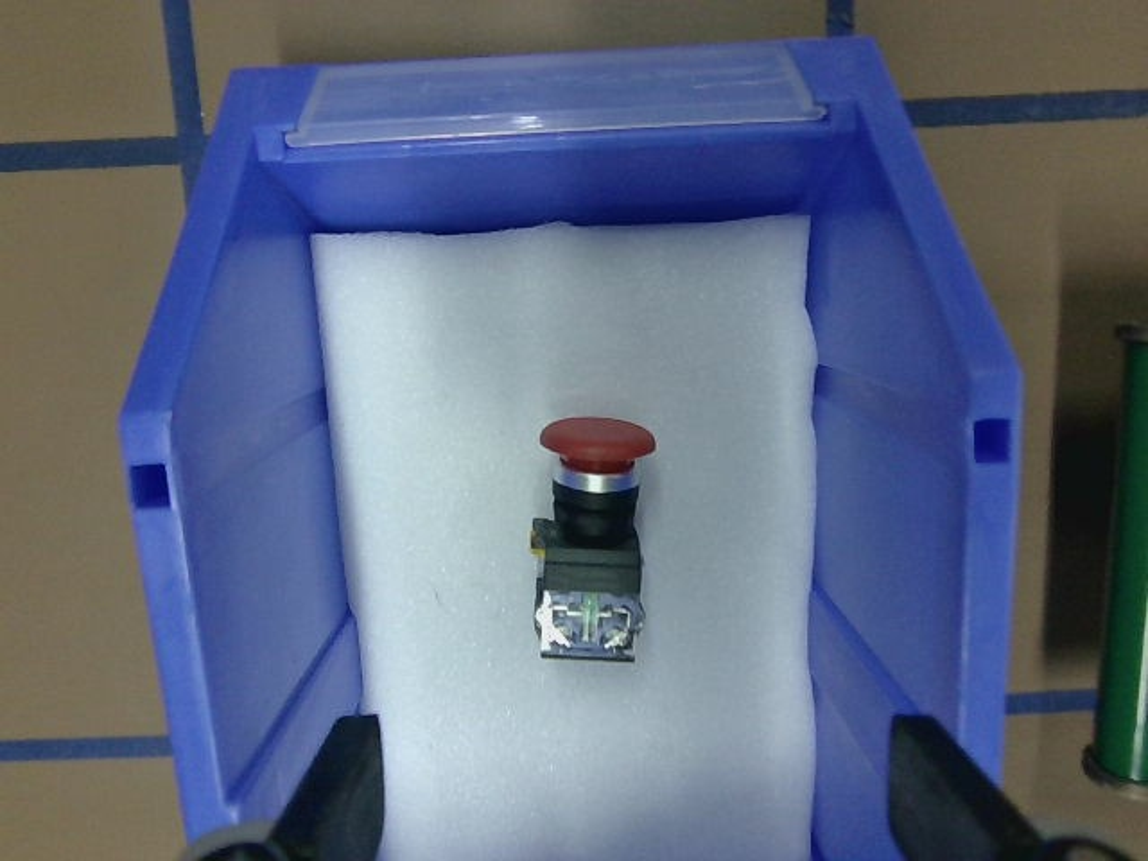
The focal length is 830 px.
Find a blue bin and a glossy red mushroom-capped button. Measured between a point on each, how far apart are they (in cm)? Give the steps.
Blue bin: at (596, 139), depth ≈ 24.2 cm
Glossy red mushroom-capped button: at (603, 447), depth ≈ 26.3 cm
Difference in the image plane ≈ 9.0 cm
Depth difference = 26.3 - 24.2 = 2.1 cm
Total distance = √(difference in the image plane² + depth difference²) = √(9.0² + 2.1²) = 9.2 cm
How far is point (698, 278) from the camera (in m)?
0.28
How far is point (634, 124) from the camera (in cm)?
24.1
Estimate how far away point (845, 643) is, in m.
0.27
